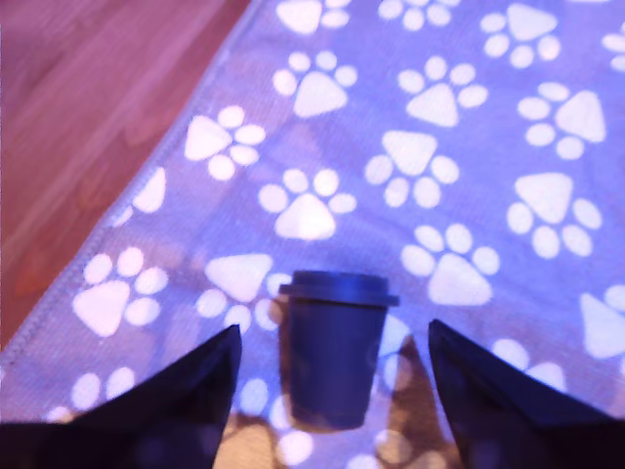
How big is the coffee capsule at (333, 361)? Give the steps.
Physical size ~ 4.3 cm
Edges: (328, 430), (341, 273)
Size in pixels = sqrt((341 - 328)**2 + (430 - 273)**2) = 158 px
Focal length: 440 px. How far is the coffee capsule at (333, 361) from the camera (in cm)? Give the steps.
Distance from the camera = focal length * physical size / size in pixels = 440 * 4.3 / 158 = 12.0 cm
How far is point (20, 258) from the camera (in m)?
0.16
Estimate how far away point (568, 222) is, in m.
0.15
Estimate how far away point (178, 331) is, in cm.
14.8
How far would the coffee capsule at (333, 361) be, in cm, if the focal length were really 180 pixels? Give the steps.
Distance from the camera = focal length * physical size / size in pixels = 180 * 4.3 / 158 = 4.9 cm
